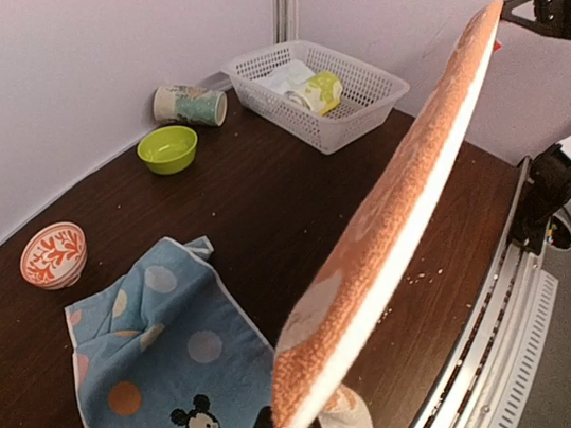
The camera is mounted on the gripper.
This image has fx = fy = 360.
Question: In the actual world, point column 512, row 270 is how far from point column 140, row 72? (in mm)
Answer: 794

Question: camera to point column 512, row 270 distance pls
(in mm)
Answer: 496

Question: Compute the depth of point column 140, row 72 in camera coordinates. (in mm)
Answer: 667

Question: Quick one: depth of point column 101, row 63? (in mm)
Answer: 583

Question: Hey, which is nearer the camera, point column 160, row 86 or point column 332, row 64?
Answer: point column 160, row 86

